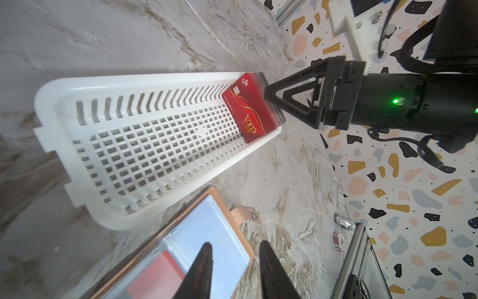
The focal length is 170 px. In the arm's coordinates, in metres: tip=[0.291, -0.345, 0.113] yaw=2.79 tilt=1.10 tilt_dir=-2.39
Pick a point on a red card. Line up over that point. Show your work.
Red card: at (155, 274)
Where the gripper would land: (172, 247)
Offset right in the image ≈ -0.009 m
Offset up in the image ≈ -0.019 m
Image right, in the arm's axes = (cos(yaw), sin(yaw)) = (cos(2.79), sin(2.79)) = (-0.939, 0.344)
Image up, in the arm's axes = (-sin(yaw), cos(yaw)) = (-0.344, -0.939)
Move = offset right · image right + offset up · image up = -0.009 · (-0.939, 0.344) + (-0.019) · (-0.344, -0.939) = (0.015, 0.015) m
New position = tip + move = (0.291, -0.345) + (0.015, 0.015) = (0.306, -0.330) m
Distance to move = √(0.015² + 0.015²) = 0.021 m
Lined up already (within 0.02 m)? 0.021 ≥ 0.02, so no
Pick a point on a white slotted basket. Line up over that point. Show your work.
White slotted basket: at (51, 104)
Where the gripper would land: (172, 247)
Offset right in the image ≈ -0.104 m
Offset up in the image ≈ 0.077 m
Image right, in the arm's axes = (cos(yaw), sin(yaw)) = (cos(2.79), sin(2.79)) = (-0.939, 0.344)
Image up, in the arm's axes = (-sin(yaw), cos(yaw)) = (-0.344, -0.939)
Move = offset right · image right + offset up · image up = -0.104 · (-0.939, 0.344) + 0.077 · (-0.344, -0.939) = (0.071, -0.108) m
New position = tip + move = (0.291, -0.345) + (0.071, -0.108) = (0.362, -0.453) m
Distance to move = √(0.071² + (-0.108)²) = 0.129 m
Lined up already (within 0.02 m)? 0.129 ≥ 0.02, so no
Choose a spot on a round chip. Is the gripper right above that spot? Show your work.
Round chip: at (339, 241)
Where the gripper would land: (172, 247)
Offset right in the image ≈ 0.391 m
Offset up in the image ≈ 0.005 m
Image right, in the arm's axes = (cos(yaw), sin(yaw)) = (cos(2.79), sin(2.79)) = (-0.939, 0.344)
Image up, in the arm's axes = (-sin(yaw), cos(yaw)) = (-0.344, -0.939)
Move = offset right · image right + offset up · image up = 0.391 · (-0.939, 0.344) + 0.005 · (-0.344, -0.939) = (-0.369, 0.130) m
New position = tip + move = (0.291, -0.345) + (-0.369, 0.130) = (-0.078, -0.215) m
Distance to move = √((-0.369)² + 0.130²) = 0.391 m
Lined up (within 0.02 m)? 0.391 ≥ 0.02, so no
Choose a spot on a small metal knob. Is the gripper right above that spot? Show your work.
Small metal knob: at (344, 224)
Where the gripper would land: (172, 247)
Offset right in the image ≈ 0.429 m
Offset up in the image ≈ 0.040 m
Image right, in the arm's axes = (cos(yaw), sin(yaw)) = (cos(2.79), sin(2.79)) = (-0.939, 0.344)
Image up, in the arm's axes = (-sin(yaw), cos(yaw)) = (-0.344, -0.939)
Move = offset right · image right + offset up · image up = 0.429 · (-0.939, 0.344) + 0.040 · (-0.344, -0.939) = (-0.417, 0.110) m
New position = tip + move = (0.291, -0.345) + (-0.417, 0.110) = (-0.126, -0.235) m
Distance to move = √((-0.417)² + 0.110²) = 0.431 m
Lined up (within 0.02 m)? 0.431 ≥ 0.02, so no
